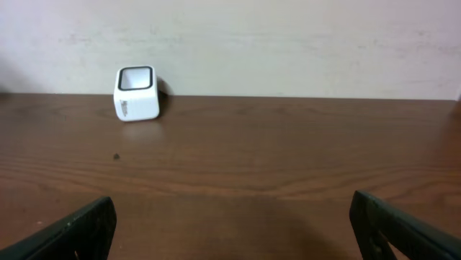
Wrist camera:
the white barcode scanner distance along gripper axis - 38.3 centimetres.
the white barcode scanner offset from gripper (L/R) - 19.0 centimetres left.
